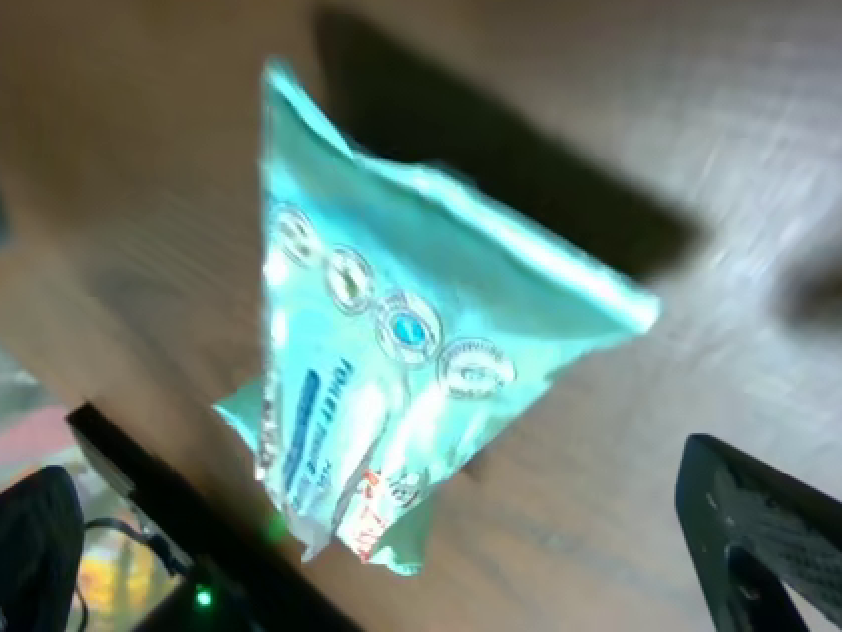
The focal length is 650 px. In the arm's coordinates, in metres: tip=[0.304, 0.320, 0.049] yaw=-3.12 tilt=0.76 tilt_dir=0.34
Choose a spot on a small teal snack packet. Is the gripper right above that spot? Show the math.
Small teal snack packet: pixel (437, 304)
Where the gripper would land: (485, 383)
Error right in the image ≈ -0.012 m
Error up in the image ≈ 0.011 m
Image right, in the arm's axes = (cos(yaw), sin(yaw)) = (cos(-3.12), sin(-3.12)) = (-1.000, -0.022)
Image up, in the arm's axes = (-sin(yaw), cos(yaw)) = (0.022, -1.000)
Move = error right * image right + error up * image up = -0.012 * (-1.000, -0.022) + 0.011 * (0.022, -1.000) = (0.012, -0.011) m
New position = tip + move = (0.304, 0.320) + (0.012, -0.011) = (0.316, 0.309) m
Length of the move = sqrt(0.012^2 + (-0.011)^2) = 0.016 m
Lined up (within 0.02 m)? 0.016 < 0.02, so yes
